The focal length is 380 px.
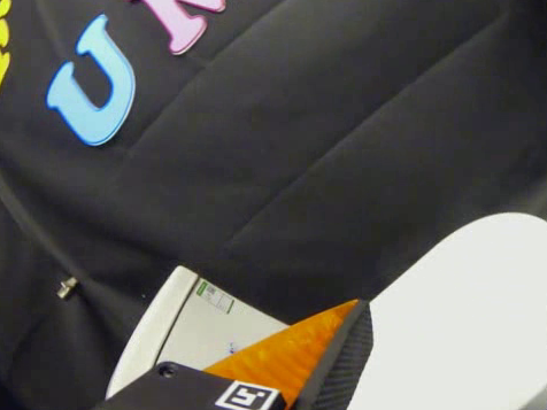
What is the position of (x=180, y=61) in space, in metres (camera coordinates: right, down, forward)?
(-0.258, -0.363, 0.846)

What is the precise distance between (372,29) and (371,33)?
1.2 cm

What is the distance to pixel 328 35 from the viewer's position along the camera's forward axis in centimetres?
74.8

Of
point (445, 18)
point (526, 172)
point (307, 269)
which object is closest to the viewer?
point (445, 18)

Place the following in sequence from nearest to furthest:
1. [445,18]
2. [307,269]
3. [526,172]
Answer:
1. [445,18]
2. [526,172]
3. [307,269]

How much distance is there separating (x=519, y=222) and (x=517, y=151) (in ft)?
1.829

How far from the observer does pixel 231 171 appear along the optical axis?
0.920m

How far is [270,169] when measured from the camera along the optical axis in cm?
89.7

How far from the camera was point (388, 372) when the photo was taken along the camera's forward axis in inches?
16.78

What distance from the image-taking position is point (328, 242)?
954mm

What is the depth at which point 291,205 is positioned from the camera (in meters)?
0.924

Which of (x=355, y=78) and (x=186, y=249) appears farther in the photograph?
(x=186, y=249)

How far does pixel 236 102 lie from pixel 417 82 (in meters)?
0.422

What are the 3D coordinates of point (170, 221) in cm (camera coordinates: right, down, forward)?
(-29.2, 5.6, 101.8)

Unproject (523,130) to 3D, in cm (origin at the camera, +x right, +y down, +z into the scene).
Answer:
(59.2, -20.5, 74.1)

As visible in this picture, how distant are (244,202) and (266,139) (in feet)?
0.616

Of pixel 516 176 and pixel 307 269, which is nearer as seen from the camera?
pixel 516 176

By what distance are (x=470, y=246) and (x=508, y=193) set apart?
548 millimetres

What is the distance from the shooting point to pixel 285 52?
30.80 inches

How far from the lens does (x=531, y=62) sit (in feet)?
2.192

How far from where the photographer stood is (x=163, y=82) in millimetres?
874

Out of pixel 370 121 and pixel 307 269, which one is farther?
pixel 307 269

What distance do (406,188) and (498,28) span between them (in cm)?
49.9
